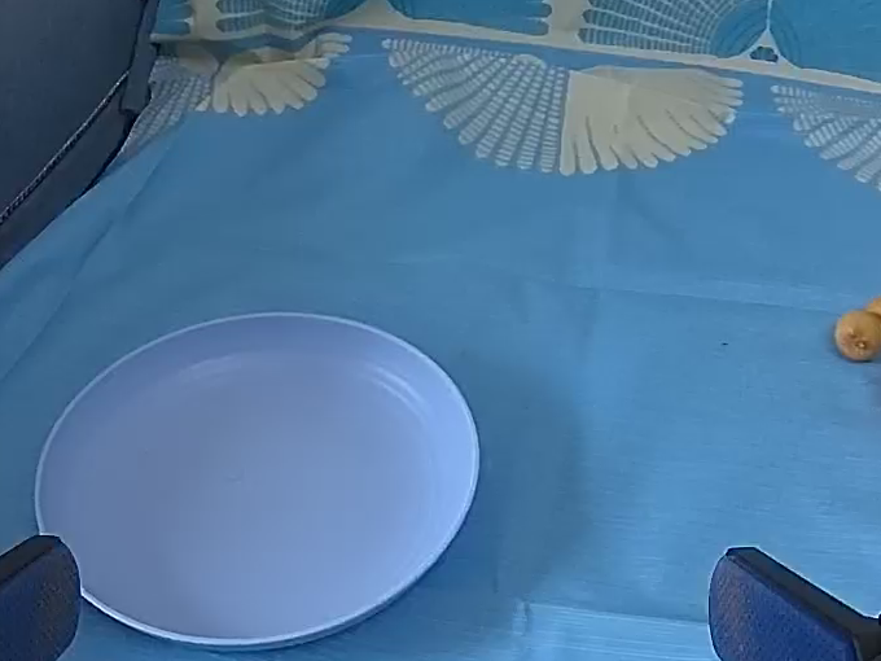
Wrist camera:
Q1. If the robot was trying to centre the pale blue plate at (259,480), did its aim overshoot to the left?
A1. no

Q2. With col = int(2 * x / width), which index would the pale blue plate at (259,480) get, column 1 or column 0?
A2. column 0

